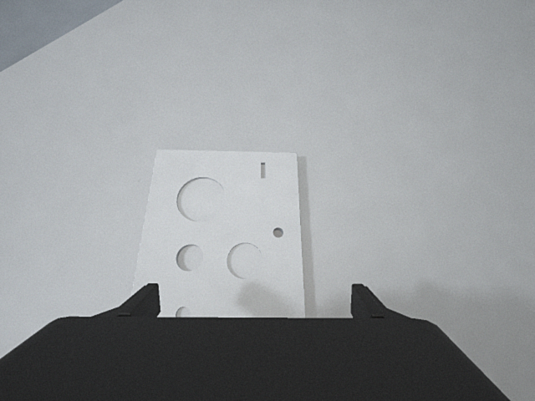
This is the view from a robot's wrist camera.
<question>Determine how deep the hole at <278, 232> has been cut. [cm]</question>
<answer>0.9</answer>
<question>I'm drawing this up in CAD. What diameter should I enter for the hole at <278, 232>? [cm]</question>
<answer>0.9</answer>
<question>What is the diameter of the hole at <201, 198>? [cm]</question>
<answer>4.3</answer>
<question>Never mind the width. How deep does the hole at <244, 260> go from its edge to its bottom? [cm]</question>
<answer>0.3</answer>
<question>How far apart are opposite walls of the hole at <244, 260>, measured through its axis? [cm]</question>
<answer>2.9</answer>
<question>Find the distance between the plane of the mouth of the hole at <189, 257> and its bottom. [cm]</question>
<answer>0.5</answer>
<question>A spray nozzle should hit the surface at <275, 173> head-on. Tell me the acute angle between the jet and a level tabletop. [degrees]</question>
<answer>90</answer>
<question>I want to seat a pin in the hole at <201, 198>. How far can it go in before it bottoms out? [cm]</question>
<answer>0.3</answer>
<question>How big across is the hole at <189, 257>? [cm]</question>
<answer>2.2</answer>
